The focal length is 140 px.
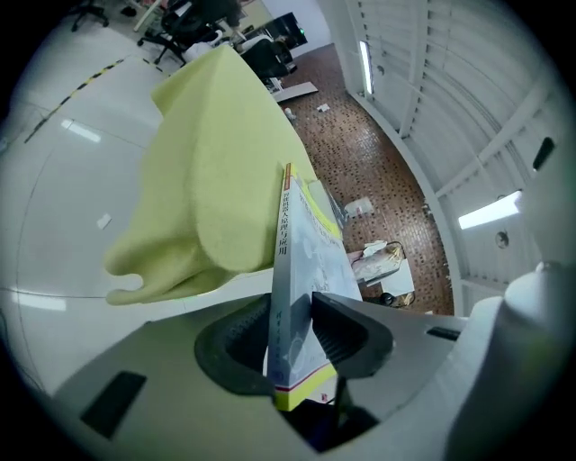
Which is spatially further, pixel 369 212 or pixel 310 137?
pixel 310 137

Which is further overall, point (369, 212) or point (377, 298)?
point (369, 212)

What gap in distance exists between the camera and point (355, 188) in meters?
2.490

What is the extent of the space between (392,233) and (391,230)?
5.3cm

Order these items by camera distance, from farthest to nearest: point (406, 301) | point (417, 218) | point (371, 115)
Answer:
point (371, 115) → point (417, 218) → point (406, 301)

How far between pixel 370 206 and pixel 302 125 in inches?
108.71

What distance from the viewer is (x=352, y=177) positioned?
253.0cm

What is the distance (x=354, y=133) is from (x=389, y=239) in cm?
243.4

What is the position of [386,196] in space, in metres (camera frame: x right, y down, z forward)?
(1.827, -0.616, 2.249)

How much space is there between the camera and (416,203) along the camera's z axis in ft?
6.599

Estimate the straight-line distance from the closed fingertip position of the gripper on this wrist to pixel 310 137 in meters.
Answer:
3.727

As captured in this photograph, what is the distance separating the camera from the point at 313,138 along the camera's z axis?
2951mm

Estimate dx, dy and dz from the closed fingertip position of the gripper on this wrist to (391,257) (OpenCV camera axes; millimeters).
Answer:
(1510, 387, 1657)

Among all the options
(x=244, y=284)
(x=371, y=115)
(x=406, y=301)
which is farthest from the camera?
(x=371, y=115)

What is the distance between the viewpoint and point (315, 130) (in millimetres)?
2955

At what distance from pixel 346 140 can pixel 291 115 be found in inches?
69.59

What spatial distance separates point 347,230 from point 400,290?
1.397 m

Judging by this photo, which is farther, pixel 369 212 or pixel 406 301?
pixel 369 212

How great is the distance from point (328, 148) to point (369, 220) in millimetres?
1841

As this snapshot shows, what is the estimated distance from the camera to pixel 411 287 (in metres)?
1.629

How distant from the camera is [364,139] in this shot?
8.128 ft

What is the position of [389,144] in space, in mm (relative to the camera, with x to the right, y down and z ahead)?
(2116, -1818, 2265)

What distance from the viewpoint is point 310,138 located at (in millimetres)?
2976

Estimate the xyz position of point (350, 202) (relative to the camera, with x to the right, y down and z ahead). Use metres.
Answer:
(1.169, -0.526, 2.509)

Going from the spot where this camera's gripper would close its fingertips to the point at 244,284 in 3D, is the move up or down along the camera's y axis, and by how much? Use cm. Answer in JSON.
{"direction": "down", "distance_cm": 39.2}

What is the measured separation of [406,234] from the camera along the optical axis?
6.762ft
